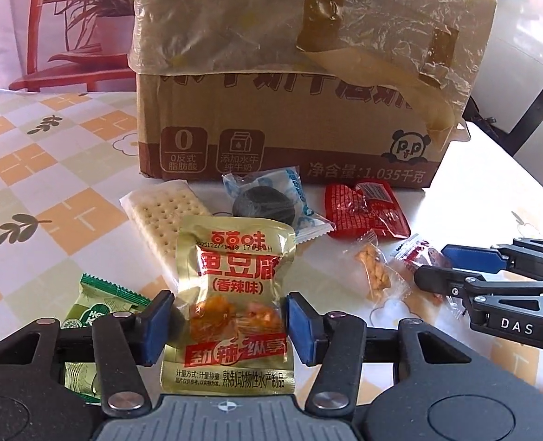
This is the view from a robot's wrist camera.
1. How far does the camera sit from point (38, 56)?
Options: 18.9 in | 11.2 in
18.9 in
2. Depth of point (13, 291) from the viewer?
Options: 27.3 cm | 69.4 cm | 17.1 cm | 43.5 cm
17.1 cm
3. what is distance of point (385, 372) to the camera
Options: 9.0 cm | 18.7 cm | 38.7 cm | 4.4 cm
18.7 cm
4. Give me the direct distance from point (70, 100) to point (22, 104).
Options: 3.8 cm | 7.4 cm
7.4 cm
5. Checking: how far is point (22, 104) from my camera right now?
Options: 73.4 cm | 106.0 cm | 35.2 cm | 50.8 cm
35.2 cm
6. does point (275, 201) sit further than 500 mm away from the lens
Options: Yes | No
No
